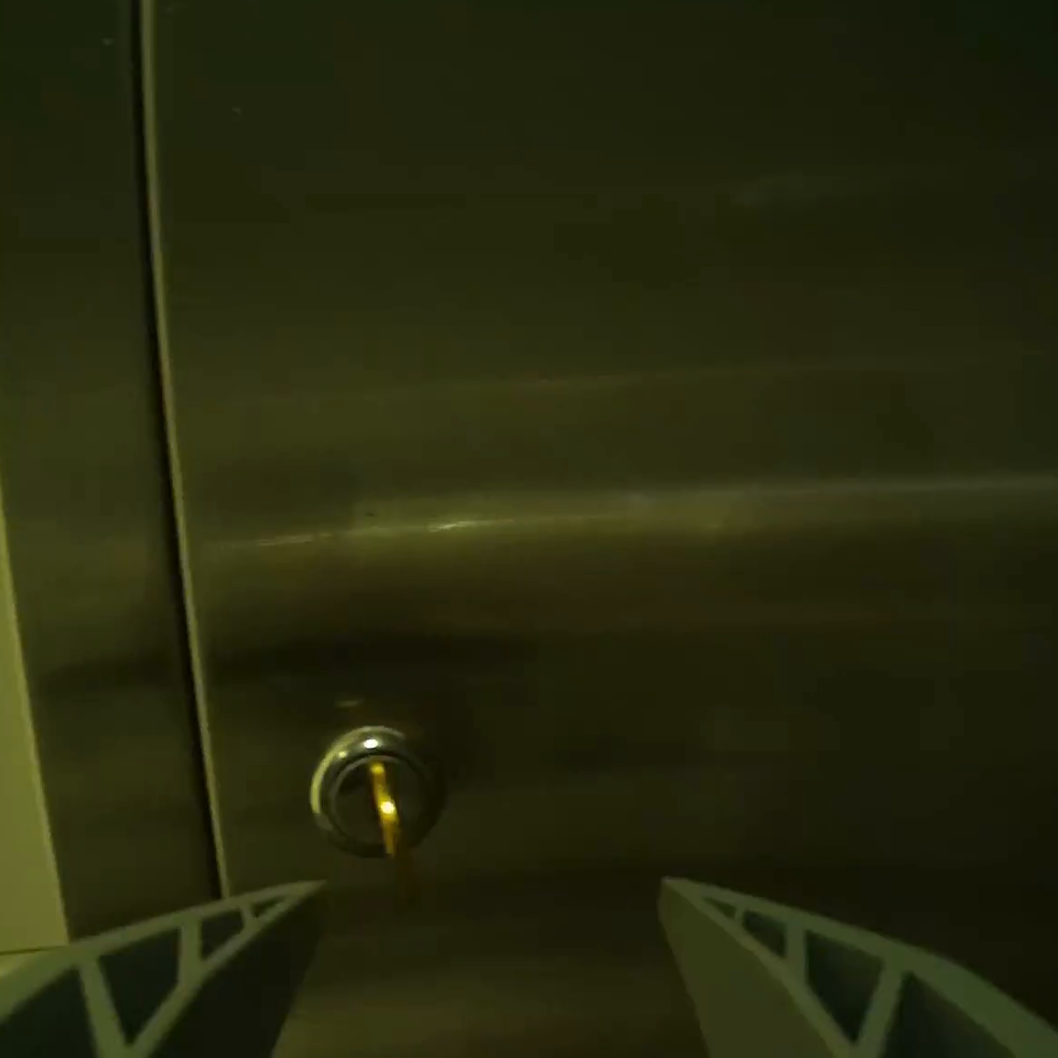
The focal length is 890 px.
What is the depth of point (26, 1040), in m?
0.081
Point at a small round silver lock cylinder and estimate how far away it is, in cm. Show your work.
Pixel: (343, 774)
Opposite edges: (309, 792), (442, 792)
Apparent size = 442 - 309 = 133 px
Physical size ≈ 2.1 cm
Distance = focal length * physical size / apparent size = 890 * 2.1 / 133 = 14.1 cm
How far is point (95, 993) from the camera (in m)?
0.088
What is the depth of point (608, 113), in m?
0.132
